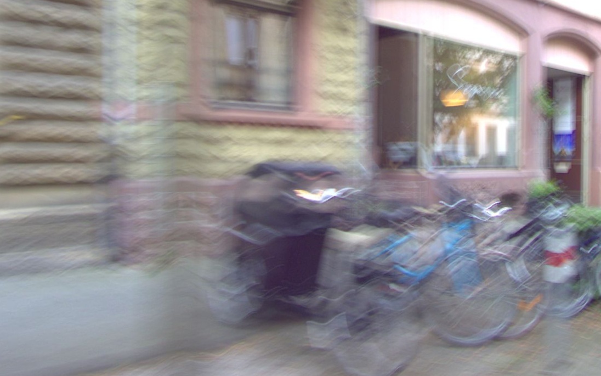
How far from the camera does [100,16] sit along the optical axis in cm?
609

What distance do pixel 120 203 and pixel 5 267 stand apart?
3.89ft

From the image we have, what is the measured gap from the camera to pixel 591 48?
12560 millimetres

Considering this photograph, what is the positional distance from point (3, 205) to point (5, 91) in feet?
3.52

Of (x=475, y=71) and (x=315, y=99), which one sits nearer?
(x=315, y=99)

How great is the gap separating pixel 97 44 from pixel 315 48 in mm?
2882

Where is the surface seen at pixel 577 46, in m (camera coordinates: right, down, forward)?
(6.67, -3.27, 12.35)

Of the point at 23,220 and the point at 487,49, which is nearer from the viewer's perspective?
the point at 23,220

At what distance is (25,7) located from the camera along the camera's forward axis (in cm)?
567

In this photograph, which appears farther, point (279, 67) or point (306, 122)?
point (279, 67)

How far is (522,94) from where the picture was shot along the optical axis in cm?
1087

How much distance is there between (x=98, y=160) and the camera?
6233 millimetres

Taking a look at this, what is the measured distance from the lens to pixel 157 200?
21.0ft

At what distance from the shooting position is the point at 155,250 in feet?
20.5

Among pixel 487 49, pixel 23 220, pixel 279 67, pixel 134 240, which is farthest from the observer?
pixel 487 49

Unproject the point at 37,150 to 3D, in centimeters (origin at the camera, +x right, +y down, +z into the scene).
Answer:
(-263, -37, 582)

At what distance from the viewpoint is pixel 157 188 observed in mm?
6376

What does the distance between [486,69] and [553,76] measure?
118 inches

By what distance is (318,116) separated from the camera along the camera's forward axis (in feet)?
25.0

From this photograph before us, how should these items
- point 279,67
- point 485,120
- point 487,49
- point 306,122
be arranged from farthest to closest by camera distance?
point 485,120, point 487,49, point 279,67, point 306,122

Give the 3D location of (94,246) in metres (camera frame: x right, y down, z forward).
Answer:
(-2.18, 0.59, 6.15)

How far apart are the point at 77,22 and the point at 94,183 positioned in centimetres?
164

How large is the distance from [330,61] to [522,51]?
17.3ft
